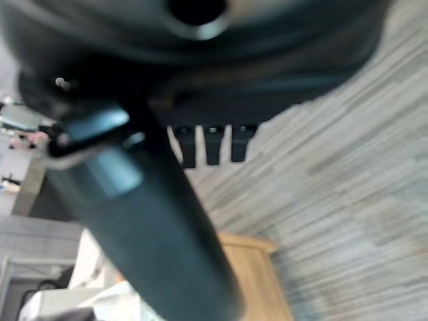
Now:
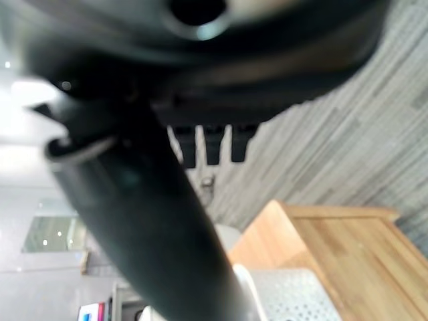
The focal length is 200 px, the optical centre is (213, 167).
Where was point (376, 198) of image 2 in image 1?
[265, 232]
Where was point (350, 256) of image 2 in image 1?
hidden
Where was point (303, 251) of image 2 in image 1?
hidden
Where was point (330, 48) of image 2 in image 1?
on the gripper
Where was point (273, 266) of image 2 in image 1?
hidden
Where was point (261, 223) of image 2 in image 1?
hidden
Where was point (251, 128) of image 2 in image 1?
on the gripper
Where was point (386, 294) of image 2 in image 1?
hidden
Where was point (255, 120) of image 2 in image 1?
on the gripper
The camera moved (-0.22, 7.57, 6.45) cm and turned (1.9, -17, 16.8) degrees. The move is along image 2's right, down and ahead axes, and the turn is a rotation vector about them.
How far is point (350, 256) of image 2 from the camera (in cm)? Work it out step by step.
Match in image 1: hidden, so can't triangulate
Depth ≈ 36.1 cm
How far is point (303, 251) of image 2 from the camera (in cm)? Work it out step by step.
Match in image 1: hidden, so can't triangulate
Depth ≈ 33.9 cm
